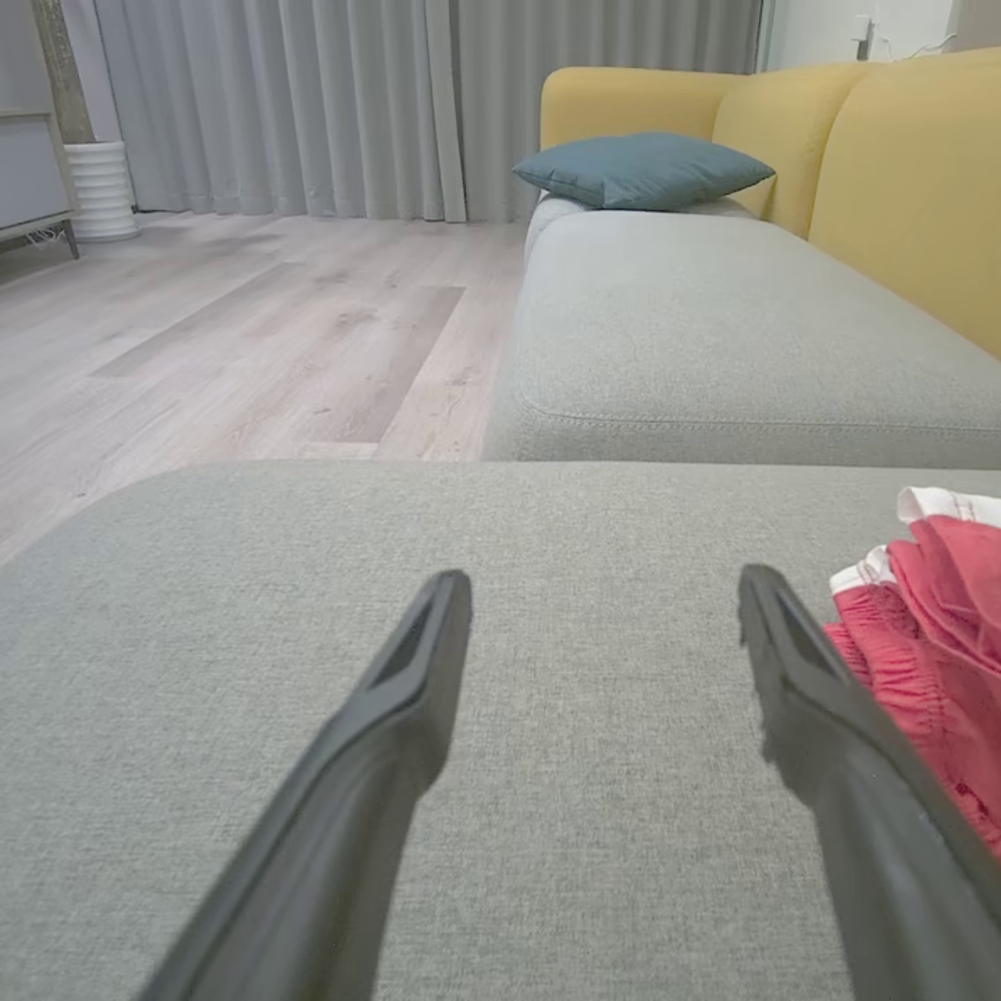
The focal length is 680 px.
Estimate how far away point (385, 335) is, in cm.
179.4
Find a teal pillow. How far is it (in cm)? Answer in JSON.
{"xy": [652, 171], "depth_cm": 152.6}
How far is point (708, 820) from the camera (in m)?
0.208
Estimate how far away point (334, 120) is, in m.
3.189
